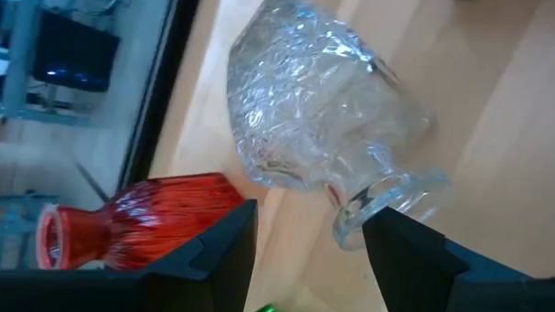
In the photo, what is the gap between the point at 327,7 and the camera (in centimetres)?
18.2

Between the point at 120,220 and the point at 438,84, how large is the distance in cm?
17.9

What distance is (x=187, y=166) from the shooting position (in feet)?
0.859

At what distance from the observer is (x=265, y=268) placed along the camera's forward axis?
199mm

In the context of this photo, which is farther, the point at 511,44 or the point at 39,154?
the point at 39,154

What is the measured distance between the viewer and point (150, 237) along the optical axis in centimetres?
16.5

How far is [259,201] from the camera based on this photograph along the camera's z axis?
0.678 feet

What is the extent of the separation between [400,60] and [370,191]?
0.088 metres

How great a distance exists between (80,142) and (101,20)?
96.9 cm

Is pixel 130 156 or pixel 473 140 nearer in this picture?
pixel 473 140

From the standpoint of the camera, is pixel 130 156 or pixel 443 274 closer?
pixel 443 274

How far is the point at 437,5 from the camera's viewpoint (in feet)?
0.467

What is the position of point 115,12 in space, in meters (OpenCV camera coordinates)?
(-1.182, -1.048, 2.167)

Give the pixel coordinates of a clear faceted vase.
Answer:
(315,121)

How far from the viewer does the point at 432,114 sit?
141mm

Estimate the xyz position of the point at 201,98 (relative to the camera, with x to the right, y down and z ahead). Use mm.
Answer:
(-65, -49, 256)

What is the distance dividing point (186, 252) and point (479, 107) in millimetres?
134

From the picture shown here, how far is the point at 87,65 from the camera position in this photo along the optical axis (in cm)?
211.7
